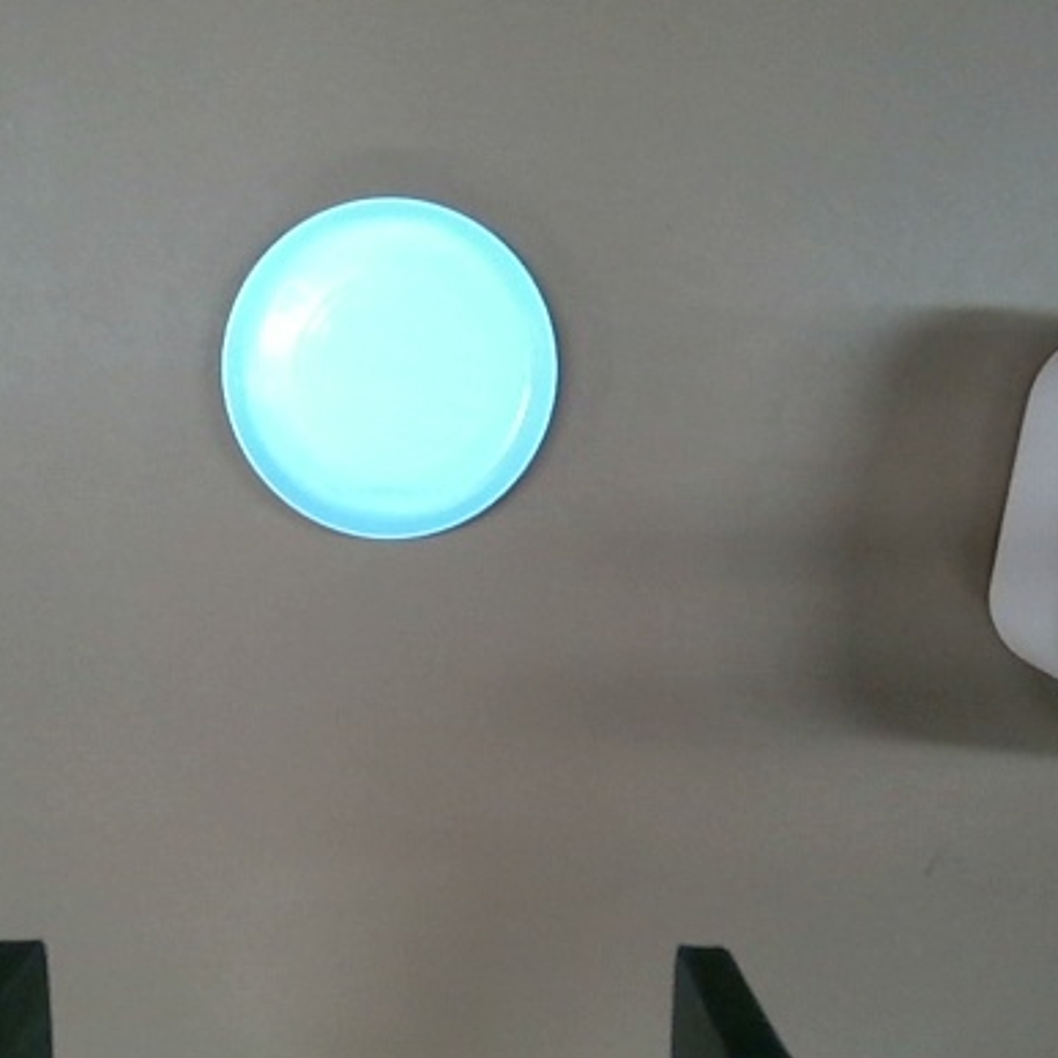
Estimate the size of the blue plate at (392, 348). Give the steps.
Real span ≈ 18.4 cm
Edges: (390, 200), (390, 537)
Span in the image = 537 − 200 = 337 px
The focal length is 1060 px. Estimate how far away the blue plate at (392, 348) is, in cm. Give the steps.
Depth = focal length × real span ÷ span in the image = 1060 × 18.4 ÷ 337 = 57.9 cm
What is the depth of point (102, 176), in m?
0.584
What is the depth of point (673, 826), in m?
0.657
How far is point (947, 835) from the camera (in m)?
0.658
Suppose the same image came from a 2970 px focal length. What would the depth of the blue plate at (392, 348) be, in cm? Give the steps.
Depth = focal length × real span ÷ span in the image = 2970 × 18.4 ÷ 337 = 162.2 cm
